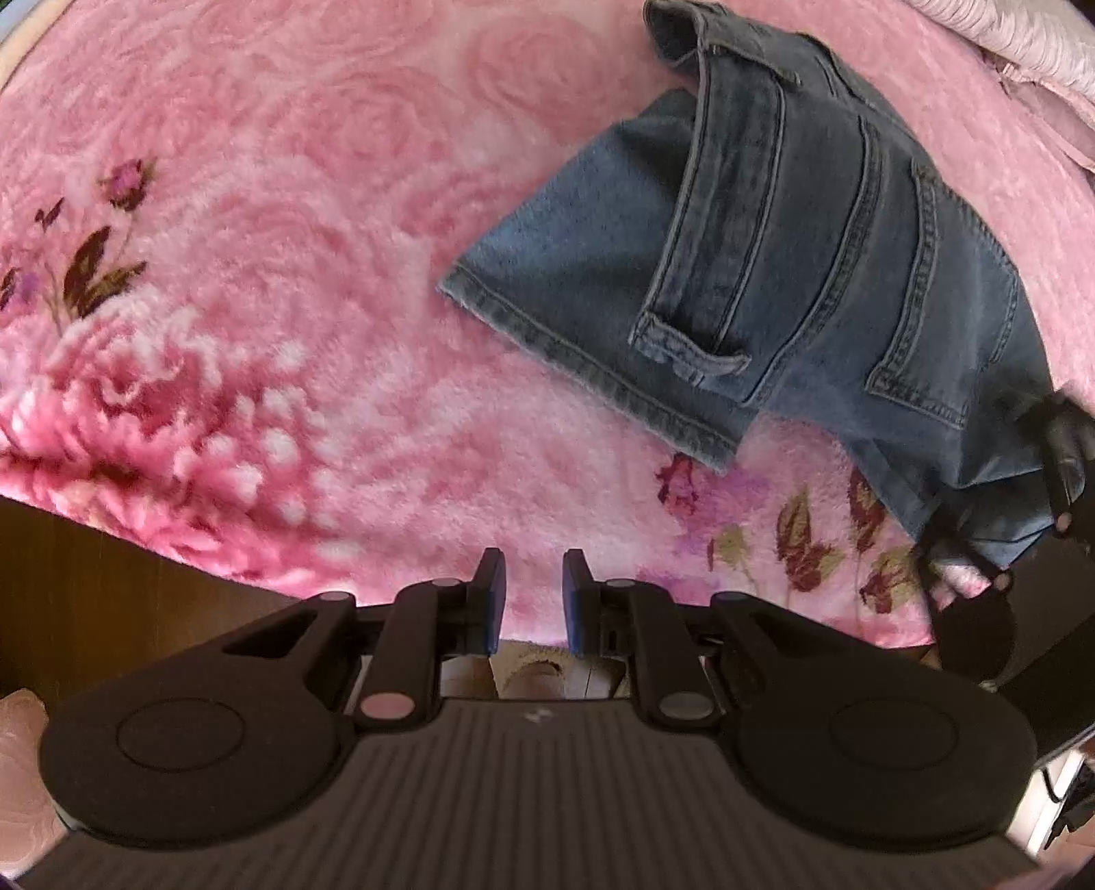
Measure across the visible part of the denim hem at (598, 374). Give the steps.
True size ≈ 16.4 cm
Edge pixels: (445, 277), (731, 459)
Apparent size = √((731 − 445)² + (459 − 277)²) = 339 px
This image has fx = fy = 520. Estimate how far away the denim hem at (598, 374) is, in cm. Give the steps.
Distance = focal length × true size ÷ apparent size = 520 × 16.4 ÷ 339 = 25.2 cm
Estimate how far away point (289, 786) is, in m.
0.04
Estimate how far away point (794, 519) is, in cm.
26.1
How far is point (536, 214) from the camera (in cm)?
22.1
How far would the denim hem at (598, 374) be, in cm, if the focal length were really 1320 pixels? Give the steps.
Distance = focal length × true size ÷ apparent size = 1320 × 16.4 ÷ 339 = 63.9 cm
